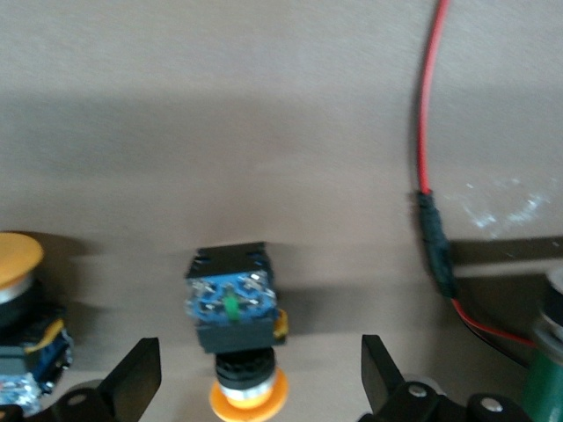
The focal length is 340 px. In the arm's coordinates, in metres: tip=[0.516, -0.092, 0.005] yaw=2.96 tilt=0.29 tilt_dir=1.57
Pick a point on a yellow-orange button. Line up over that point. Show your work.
Yellow-orange button: at (237, 338)
Going straight down, the gripper lands at: (262, 343)
Offset right in the picture ≈ -0.010 m
Offset up in the picture ≈ 0.014 m
Picture right, in the arm's axes = (cos(yaw), sin(yaw)) = (cos(2.96), sin(2.96)) = (-0.984, 0.181)
Picture up, in the arm's axes = (-sin(yaw), cos(yaw)) = (-0.181, -0.984)
Move = offset right * picture right + offset up * picture up = -0.010 * (-0.984, 0.181) + 0.014 * (-0.181, -0.984) = (0.007, -0.016) m
New position = tip + move = (0.516, -0.092) + (0.007, -0.016) = (0.523, -0.108) m
Distance to move = sqrt(0.007^2 + (-0.016)^2) = 0.017 m
Lined up to begin with (within 0.02 m)? 0.017 < 0.02, so yes
